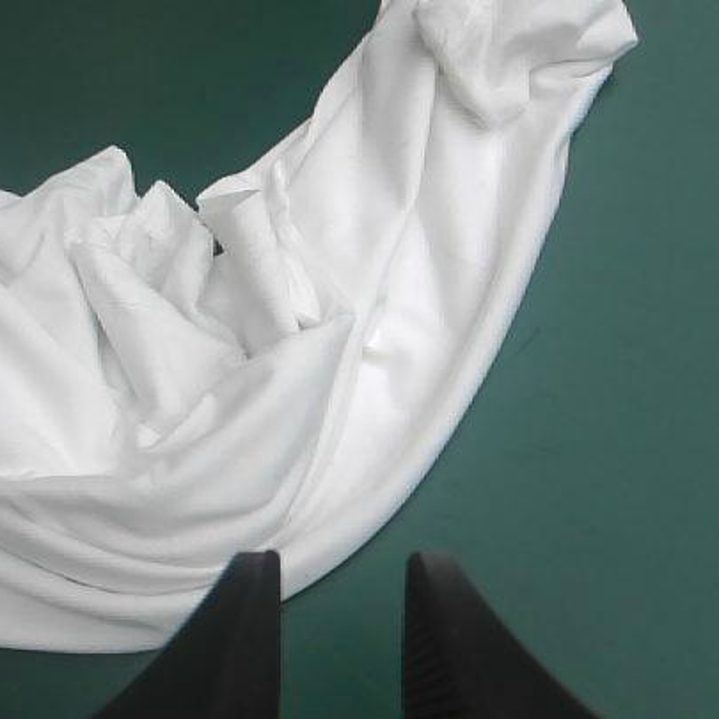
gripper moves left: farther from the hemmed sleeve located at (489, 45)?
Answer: yes
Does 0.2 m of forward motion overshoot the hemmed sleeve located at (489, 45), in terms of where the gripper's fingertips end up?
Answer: no
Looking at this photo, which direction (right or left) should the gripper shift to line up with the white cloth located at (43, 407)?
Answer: left
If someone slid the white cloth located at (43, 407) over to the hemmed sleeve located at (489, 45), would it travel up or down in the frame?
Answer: up
